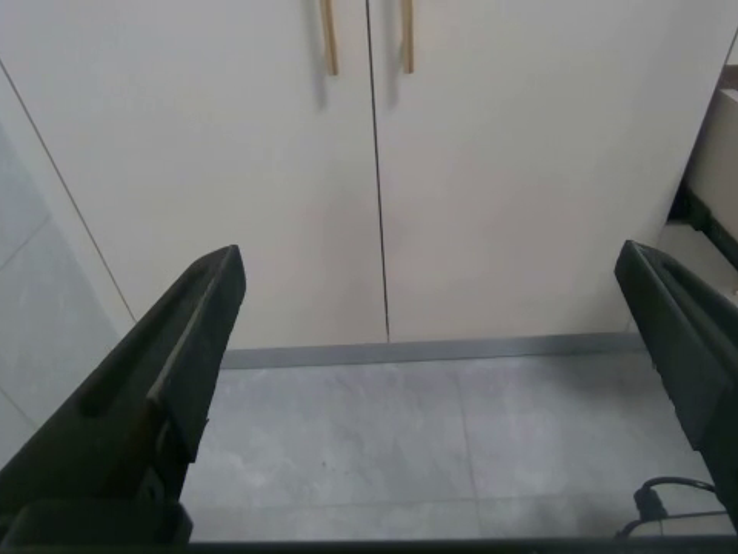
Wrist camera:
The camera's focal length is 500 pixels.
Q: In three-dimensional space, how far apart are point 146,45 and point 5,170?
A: 23.8 cm
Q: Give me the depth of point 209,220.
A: 71.7 cm
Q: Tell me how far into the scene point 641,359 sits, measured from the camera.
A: 93.9 cm
